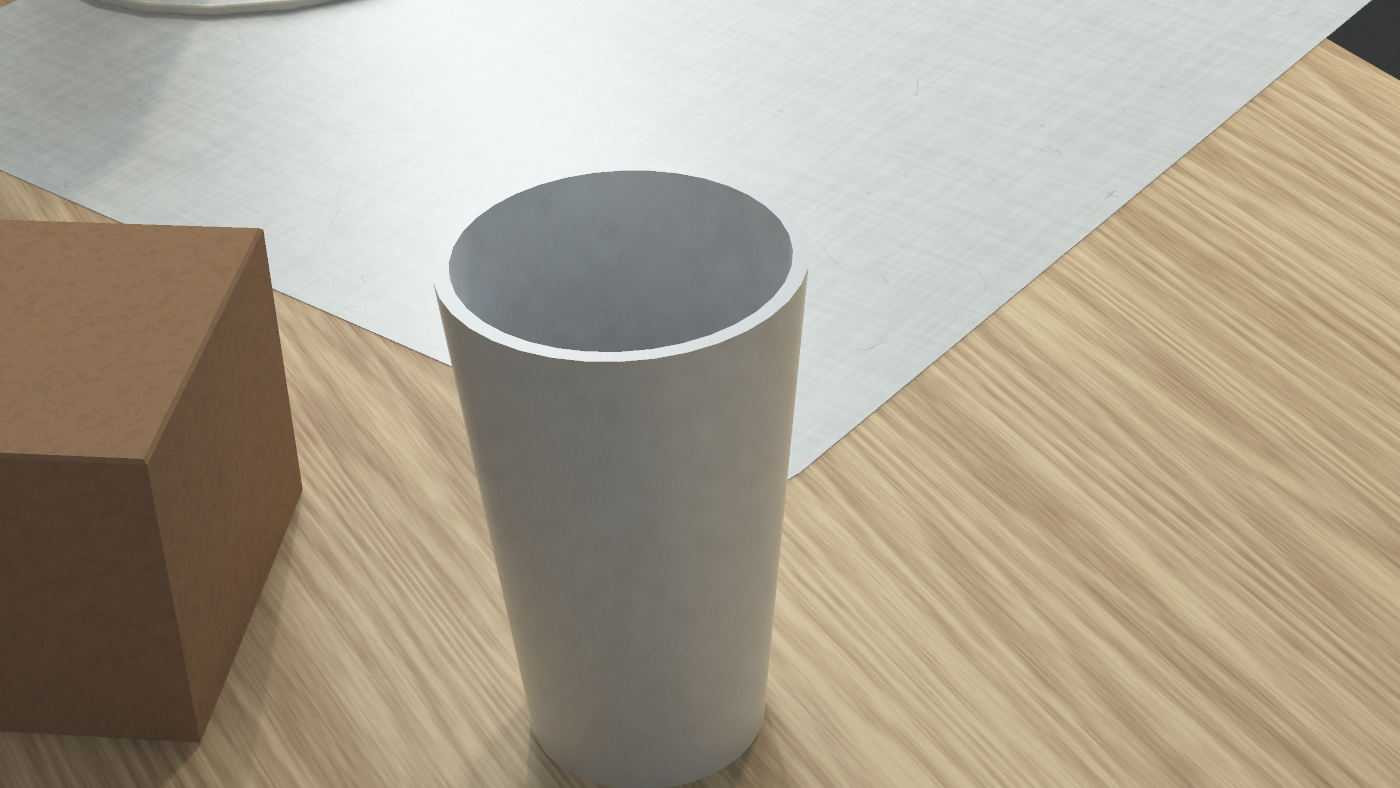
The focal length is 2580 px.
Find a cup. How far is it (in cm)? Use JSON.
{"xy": [631, 450], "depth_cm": 45.2}
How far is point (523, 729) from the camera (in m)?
0.525
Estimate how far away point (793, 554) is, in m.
0.569
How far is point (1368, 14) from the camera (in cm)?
126.9
